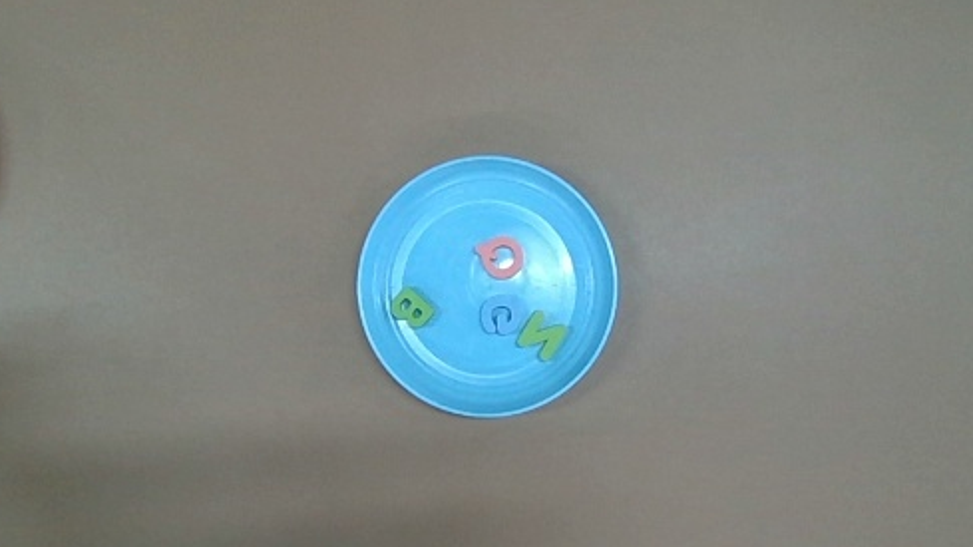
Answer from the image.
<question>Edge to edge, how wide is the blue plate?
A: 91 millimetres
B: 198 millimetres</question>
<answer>B</answer>
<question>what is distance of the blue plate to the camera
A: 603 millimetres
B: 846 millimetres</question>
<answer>A</answer>
